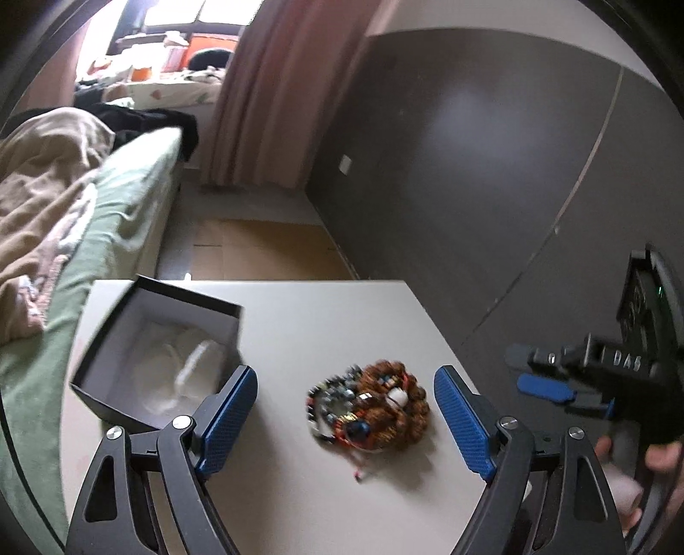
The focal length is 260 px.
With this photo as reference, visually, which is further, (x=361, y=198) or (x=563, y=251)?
(x=361, y=198)

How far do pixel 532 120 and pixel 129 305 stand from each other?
2.813 ft

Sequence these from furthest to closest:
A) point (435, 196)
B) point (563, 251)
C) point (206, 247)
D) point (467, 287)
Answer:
point (206, 247) → point (435, 196) → point (467, 287) → point (563, 251)

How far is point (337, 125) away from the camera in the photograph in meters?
1.28

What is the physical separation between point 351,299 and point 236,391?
0.850ft

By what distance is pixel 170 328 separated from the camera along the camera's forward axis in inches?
8.07

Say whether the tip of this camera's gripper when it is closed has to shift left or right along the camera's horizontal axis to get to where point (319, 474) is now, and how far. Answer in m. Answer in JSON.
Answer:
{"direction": "left", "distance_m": 0.019}

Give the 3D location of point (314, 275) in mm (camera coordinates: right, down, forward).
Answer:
(-123, -90, 1089)

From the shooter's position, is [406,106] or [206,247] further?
[206,247]

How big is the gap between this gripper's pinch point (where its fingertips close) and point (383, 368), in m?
0.12

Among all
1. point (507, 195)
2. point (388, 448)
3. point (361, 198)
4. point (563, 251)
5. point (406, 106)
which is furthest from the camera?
point (361, 198)

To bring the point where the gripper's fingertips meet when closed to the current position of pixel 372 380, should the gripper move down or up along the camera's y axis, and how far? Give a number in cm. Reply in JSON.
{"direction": "down", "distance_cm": 3.9}

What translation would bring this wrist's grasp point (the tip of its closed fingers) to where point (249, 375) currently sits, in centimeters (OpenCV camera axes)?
(-3.9, -0.3, -3.1)

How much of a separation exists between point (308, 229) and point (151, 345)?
4.046 feet

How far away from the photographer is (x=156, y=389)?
6.33 inches

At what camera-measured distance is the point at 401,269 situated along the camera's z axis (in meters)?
0.91

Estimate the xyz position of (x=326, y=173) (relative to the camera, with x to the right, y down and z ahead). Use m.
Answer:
(-0.101, -0.708, 1.392)

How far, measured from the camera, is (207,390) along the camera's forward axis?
16.6cm

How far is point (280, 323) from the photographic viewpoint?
0.897ft

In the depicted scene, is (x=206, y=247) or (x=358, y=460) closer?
(x=358, y=460)

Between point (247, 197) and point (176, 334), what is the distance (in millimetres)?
1401

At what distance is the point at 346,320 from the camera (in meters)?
0.31

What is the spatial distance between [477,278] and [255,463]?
672mm

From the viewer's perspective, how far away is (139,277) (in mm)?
172

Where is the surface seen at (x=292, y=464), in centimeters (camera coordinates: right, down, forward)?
(-4.0, 13.1, 17.2)

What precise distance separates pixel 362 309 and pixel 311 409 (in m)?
0.15

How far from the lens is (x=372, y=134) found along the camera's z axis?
102.1 centimetres
